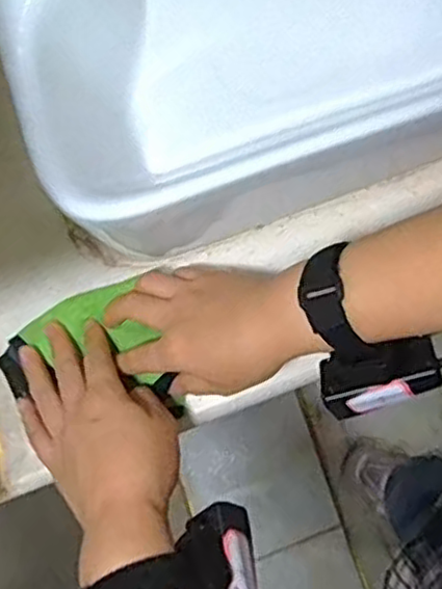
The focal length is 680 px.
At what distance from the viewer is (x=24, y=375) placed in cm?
50.1

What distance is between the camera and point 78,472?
0.434 metres

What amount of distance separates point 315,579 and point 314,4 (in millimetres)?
935

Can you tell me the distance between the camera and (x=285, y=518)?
3.855 ft

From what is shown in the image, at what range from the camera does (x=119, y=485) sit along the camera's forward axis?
1.365ft

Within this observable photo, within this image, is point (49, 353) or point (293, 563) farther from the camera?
point (293, 563)

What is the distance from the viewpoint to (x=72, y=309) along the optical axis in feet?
1.693

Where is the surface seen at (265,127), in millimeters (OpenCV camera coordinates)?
(34, -128, 505)

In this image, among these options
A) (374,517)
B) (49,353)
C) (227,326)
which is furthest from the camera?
(374,517)

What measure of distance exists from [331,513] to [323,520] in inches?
0.63

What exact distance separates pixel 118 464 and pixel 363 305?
171mm

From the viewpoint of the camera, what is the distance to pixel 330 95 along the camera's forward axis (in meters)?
0.500

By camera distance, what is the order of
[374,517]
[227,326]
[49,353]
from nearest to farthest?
[227,326]
[49,353]
[374,517]

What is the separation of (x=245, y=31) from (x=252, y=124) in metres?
0.080

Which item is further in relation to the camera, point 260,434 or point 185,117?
point 260,434

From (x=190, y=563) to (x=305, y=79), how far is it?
33.5 centimetres

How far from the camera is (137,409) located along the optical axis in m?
0.443

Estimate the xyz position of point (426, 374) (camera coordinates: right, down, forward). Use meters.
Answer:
(0.118, 0.044, 0.392)

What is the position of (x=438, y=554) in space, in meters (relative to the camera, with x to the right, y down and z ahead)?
(0.114, 0.131, 0.373)

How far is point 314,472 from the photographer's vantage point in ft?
3.868

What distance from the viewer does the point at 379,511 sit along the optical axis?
3.713 ft

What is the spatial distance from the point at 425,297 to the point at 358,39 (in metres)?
0.247
